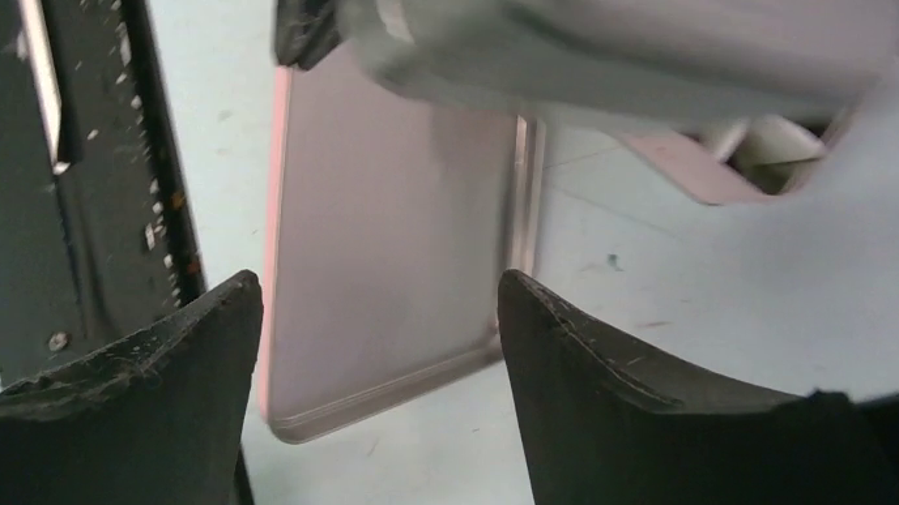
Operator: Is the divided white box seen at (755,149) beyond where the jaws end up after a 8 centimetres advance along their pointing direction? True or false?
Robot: true
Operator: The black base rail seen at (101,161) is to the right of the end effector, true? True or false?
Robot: false
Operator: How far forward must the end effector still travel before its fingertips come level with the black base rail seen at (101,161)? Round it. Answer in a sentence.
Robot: Counting only the direction the gripper points, the black base rail seen at (101,161) is ahead of the jaw tips by 16 centimetres.
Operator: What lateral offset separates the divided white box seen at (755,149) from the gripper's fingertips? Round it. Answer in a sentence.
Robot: Relative to the jaws, the side-to-side position of the divided white box seen at (755,149) is 23 centimetres to the right.
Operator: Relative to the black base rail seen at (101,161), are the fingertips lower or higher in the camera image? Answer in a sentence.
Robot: The fingertips are lower in the camera image.
